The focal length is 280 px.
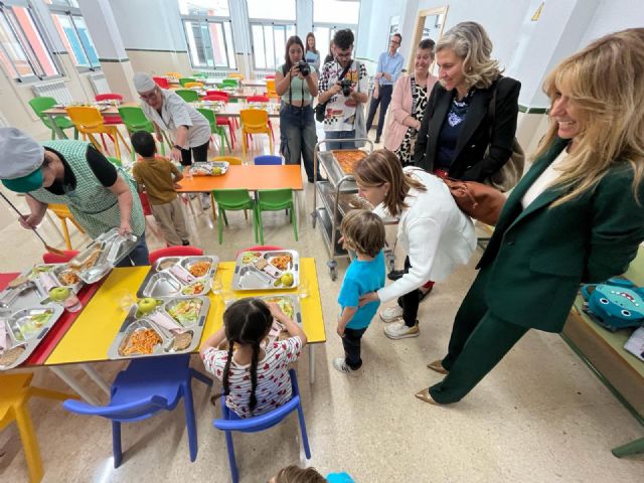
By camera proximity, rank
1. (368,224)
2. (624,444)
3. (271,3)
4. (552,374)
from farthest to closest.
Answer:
1. (271,3)
2. (552,374)
3. (624,444)
4. (368,224)

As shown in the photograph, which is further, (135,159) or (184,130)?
(135,159)

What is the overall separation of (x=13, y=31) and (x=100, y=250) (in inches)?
298

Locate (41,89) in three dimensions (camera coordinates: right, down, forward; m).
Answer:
(-6.00, -3.27, 5.92)

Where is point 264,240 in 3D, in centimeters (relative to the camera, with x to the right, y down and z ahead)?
(-67, -1, 321)

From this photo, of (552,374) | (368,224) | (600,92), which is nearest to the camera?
(600,92)

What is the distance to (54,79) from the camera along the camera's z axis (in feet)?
21.0

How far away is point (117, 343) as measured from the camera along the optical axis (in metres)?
1.29

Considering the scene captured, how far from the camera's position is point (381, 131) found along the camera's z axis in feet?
21.0

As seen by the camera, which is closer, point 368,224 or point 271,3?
point 368,224

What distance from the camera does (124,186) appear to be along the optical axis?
180 centimetres

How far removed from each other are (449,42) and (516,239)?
4.01ft

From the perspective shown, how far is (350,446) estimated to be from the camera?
162 cm

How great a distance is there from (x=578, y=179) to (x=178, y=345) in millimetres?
1682

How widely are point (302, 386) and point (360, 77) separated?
320 centimetres

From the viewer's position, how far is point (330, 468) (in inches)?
60.7

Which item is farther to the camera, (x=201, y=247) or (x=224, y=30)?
(x=224, y=30)

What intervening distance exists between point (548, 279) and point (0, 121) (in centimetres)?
649

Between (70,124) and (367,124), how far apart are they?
18.6 feet

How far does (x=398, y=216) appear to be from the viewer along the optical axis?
1487mm

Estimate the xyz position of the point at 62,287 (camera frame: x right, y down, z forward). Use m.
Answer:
(-1.38, 0.24, 1.47)

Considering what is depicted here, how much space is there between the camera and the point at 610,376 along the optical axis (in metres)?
2.06

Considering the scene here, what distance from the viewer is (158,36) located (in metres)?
8.48
